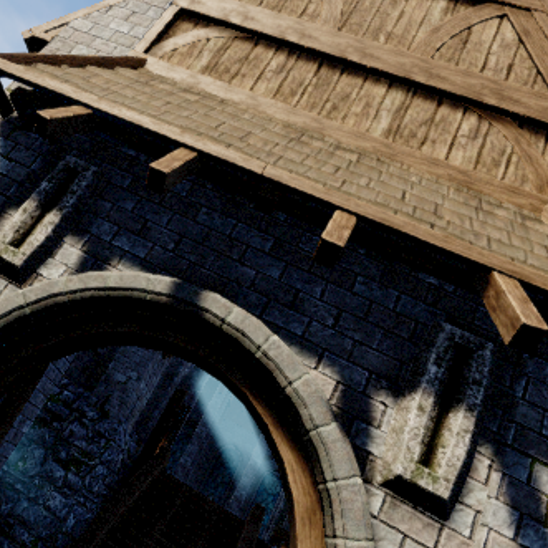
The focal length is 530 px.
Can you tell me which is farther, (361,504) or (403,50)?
(403,50)

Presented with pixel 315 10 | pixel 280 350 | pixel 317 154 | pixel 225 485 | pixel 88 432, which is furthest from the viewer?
pixel 225 485

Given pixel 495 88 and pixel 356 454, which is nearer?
pixel 356 454

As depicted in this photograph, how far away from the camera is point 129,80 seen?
500 cm

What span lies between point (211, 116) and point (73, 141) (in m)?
1.44

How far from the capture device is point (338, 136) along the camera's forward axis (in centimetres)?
524

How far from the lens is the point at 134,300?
4.21m

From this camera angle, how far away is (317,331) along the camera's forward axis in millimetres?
4414

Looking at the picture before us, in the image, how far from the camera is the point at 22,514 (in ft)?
33.9

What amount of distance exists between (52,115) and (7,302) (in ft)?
5.05

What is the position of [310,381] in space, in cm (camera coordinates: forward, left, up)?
(397, -22, -74)

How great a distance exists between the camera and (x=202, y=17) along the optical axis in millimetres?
5919

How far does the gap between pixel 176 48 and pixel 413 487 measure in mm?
4789

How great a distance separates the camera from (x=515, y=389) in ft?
14.4

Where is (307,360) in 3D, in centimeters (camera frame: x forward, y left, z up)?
(431, -22, -64)

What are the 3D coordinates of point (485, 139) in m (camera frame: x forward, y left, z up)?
(5.51, -1.99, 1.33)

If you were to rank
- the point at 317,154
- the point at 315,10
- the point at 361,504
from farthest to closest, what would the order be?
the point at 315,10 → the point at 317,154 → the point at 361,504

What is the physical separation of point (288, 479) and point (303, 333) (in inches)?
42.0

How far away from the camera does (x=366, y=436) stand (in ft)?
13.5

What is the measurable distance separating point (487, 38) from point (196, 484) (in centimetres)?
3278

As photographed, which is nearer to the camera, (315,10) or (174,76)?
(174,76)

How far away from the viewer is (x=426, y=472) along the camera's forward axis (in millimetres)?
3950

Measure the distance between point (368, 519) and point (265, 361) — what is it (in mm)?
1157
